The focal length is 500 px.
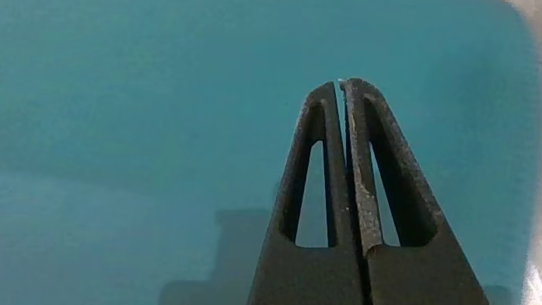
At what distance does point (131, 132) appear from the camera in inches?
8.70

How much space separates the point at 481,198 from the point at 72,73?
19.3cm

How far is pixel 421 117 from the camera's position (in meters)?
0.19

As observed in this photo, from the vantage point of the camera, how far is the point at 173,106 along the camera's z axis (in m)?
0.22

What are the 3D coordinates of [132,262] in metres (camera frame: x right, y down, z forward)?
(-0.050, 0.040, 0.190)

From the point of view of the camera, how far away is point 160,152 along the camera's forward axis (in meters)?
0.21

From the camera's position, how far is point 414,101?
0.650 feet

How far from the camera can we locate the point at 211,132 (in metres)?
0.21

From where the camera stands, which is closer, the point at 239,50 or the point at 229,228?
the point at 229,228

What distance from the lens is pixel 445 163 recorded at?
0.18 metres

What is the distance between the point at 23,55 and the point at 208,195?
13.9cm

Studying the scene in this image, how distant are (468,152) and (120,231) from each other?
0.13 metres

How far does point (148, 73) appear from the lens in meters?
0.24

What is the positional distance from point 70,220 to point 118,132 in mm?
41

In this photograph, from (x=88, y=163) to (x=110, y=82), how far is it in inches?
1.68

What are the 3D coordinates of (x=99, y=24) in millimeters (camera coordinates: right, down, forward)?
(-88, -67, 262)

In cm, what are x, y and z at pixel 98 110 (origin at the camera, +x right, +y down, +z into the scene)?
(-7.7, -1.9, 23.1)

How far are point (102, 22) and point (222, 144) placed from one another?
108 mm

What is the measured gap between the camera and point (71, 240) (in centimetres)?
20.0

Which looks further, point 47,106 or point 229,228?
point 47,106
